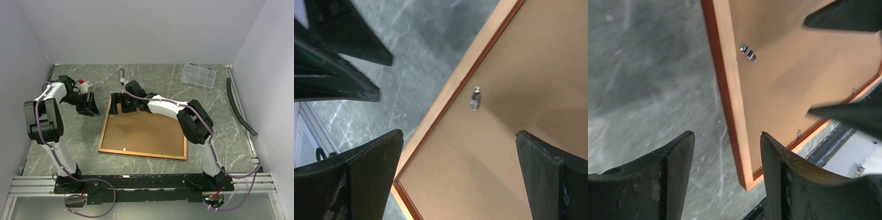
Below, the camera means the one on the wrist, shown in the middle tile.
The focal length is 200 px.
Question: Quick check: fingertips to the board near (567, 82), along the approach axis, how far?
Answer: 3.5 cm

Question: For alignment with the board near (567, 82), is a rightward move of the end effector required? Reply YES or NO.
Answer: YES

